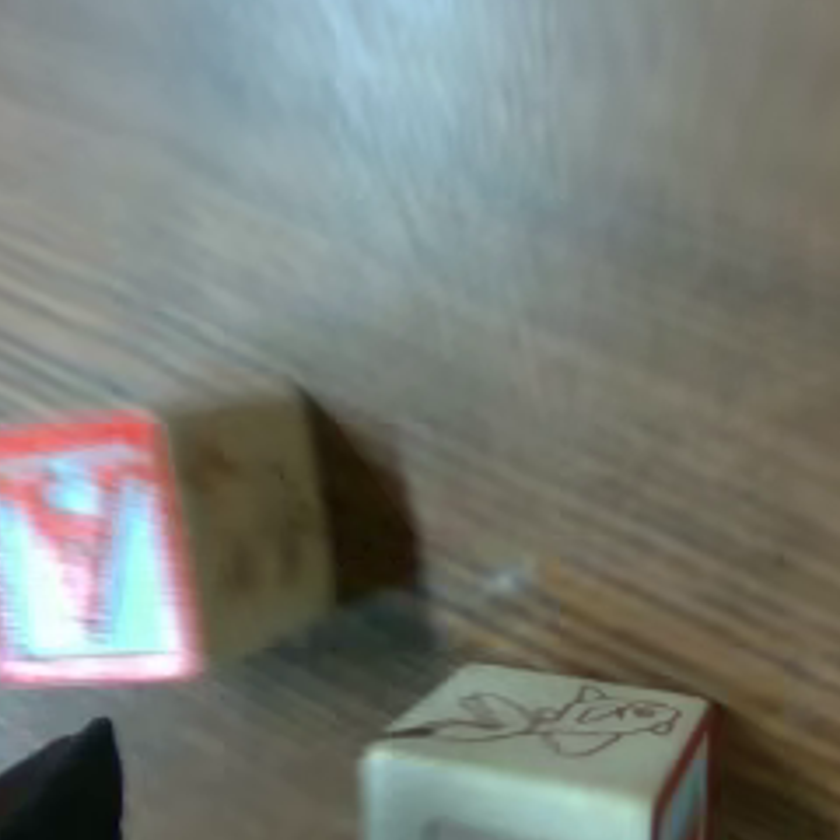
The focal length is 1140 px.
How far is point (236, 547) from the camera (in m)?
0.128
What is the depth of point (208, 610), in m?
0.123
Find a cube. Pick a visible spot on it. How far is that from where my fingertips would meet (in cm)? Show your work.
Where the fingertips would meet: pixel (546, 795), depth ≈ 9.5 cm
Cube: pixel (134, 516), depth ≈ 12.3 cm
Forward = object depth - fingertip depth = 12.3 - 9.5 = 2.8 cm
Right of the fingertips ≈ -4.5 cm
Down from the fingertips ≈ -2.0 cm
Distance = sqrt(forward^2 + right^2 + down^2) = sqrt(2.8^2 + (-4.5)^2 + (-2.0)^2) = 5.7 cm
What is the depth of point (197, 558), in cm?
12.3
